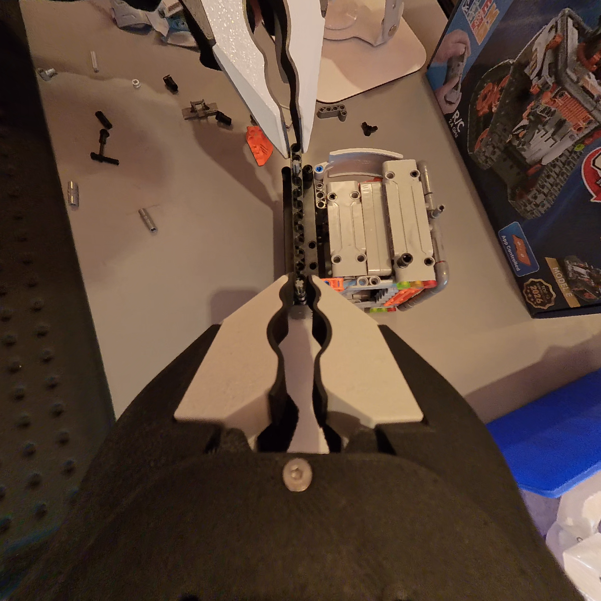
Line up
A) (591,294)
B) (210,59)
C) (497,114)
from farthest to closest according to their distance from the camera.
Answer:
(497,114) > (591,294) > (210,59)

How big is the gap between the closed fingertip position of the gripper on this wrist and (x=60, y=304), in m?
0.213

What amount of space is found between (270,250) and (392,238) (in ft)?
0.419

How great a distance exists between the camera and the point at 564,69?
0.601 ft

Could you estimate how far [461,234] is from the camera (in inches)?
10.78

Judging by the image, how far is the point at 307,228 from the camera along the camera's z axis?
0.177 m

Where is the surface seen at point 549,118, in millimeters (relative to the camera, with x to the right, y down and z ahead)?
(197, -144, 199)

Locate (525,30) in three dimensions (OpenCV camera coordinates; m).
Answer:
(0.179, -0.215, 0.201)

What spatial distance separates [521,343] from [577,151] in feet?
0.554

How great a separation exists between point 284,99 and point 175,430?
0.350 metres

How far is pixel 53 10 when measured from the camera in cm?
28.8

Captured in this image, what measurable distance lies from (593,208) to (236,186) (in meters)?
0.300

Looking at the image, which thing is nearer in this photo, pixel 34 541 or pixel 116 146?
pixel 34 541

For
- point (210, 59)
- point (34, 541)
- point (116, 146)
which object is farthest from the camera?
point (116, 146)

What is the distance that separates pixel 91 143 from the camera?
0.857 ft

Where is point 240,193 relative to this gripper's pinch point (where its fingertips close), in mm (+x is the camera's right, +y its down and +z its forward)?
(-64, -97, 112)

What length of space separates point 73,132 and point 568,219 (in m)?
0.469

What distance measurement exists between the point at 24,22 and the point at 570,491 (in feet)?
2.099

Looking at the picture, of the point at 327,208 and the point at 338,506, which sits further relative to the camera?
the point at 327,208

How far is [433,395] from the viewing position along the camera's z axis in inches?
2.73

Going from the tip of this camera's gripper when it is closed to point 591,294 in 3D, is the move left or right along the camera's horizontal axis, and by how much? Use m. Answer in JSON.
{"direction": "right", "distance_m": 0.235}

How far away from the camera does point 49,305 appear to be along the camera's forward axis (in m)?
0.210

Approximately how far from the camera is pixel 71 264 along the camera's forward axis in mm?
230

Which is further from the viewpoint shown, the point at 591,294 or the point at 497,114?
the point at 497,114

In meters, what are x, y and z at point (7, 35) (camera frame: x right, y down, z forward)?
(-0.305, -0.276, 0.263)

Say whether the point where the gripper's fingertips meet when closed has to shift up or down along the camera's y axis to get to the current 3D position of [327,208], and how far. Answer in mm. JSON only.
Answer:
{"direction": "up", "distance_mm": 51}

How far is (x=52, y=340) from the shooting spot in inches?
8.06
